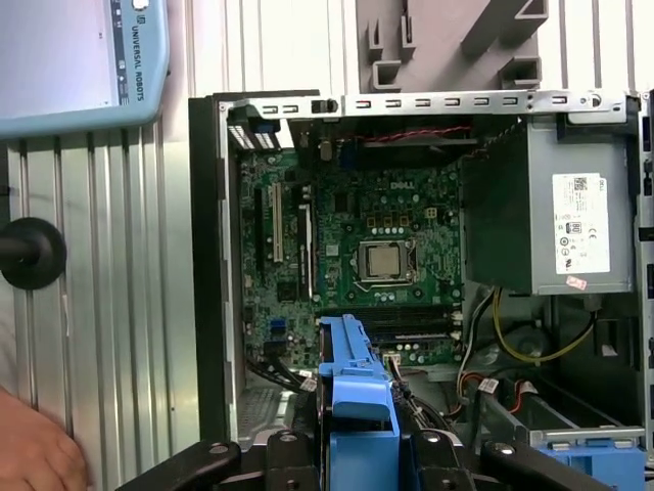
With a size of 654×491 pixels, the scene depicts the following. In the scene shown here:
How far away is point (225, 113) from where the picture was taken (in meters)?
0.30

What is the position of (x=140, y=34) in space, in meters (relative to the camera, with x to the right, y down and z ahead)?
(-0.198, -0.229, 0.424)

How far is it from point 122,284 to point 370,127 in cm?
34.0

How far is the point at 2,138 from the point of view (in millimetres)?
440

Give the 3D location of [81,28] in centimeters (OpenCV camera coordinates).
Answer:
(-26.9, -24.2, 43.7)

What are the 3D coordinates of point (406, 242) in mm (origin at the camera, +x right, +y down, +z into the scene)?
(88, -8, 451)

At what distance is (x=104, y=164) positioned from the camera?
46.5 centimetres

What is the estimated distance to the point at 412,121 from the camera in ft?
0.99

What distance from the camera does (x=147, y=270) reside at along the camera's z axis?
46.7cm

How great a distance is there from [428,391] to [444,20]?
1.394 ft

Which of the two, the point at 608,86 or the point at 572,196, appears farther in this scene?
the point at 608,86

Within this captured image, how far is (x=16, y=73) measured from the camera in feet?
1.44

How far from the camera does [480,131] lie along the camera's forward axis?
13.76 inches

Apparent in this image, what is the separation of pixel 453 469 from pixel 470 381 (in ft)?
1.18

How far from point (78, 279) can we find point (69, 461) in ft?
0.66

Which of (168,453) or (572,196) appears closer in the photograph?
(572,196)

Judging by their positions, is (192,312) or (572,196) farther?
(192,312)

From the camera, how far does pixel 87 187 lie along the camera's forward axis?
0.47 meters

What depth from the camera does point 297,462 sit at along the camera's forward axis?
3.82 inches

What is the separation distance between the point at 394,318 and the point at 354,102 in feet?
0.80

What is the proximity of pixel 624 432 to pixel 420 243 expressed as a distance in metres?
0.24
